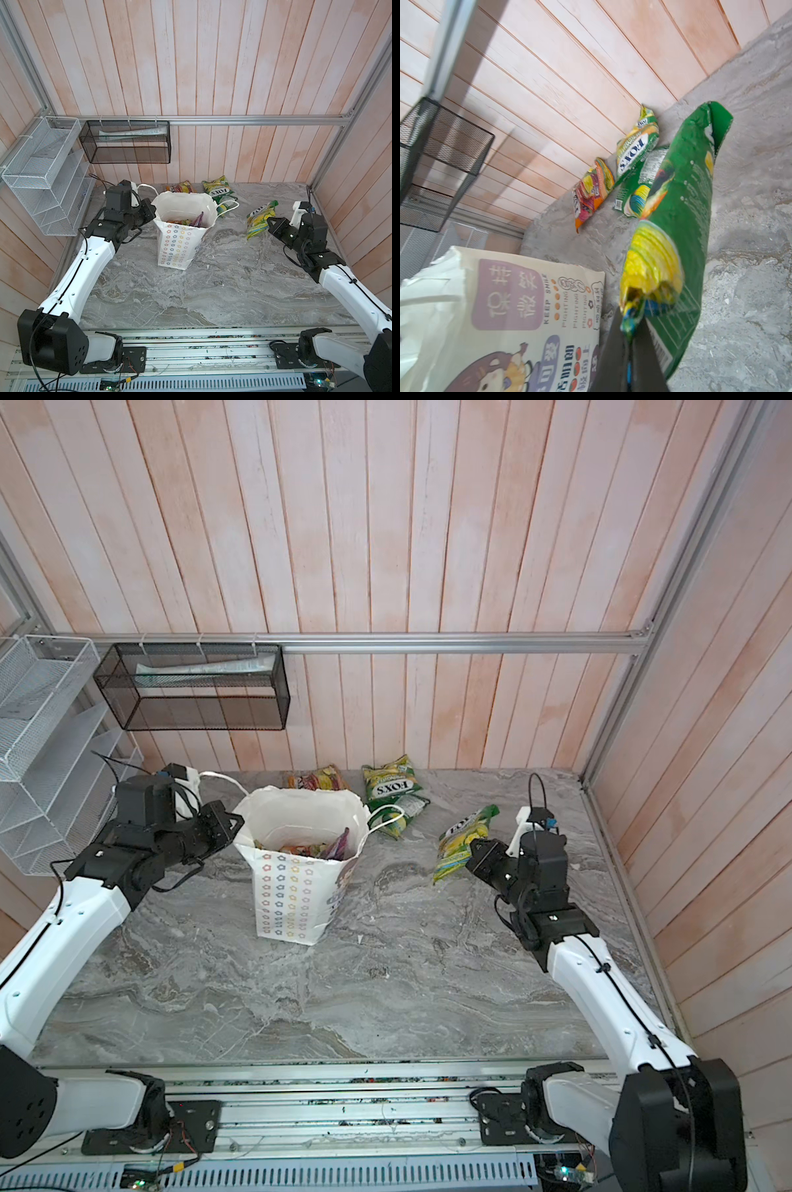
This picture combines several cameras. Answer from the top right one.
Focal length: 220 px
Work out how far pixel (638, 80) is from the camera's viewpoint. Around 17.1in
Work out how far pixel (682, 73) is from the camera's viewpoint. Around 16.1in
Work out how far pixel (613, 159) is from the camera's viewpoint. Around 23.0in
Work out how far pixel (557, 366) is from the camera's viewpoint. Around 11.3in
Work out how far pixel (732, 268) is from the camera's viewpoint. Around 9.9in
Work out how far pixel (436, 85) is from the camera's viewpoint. Around 17.4in
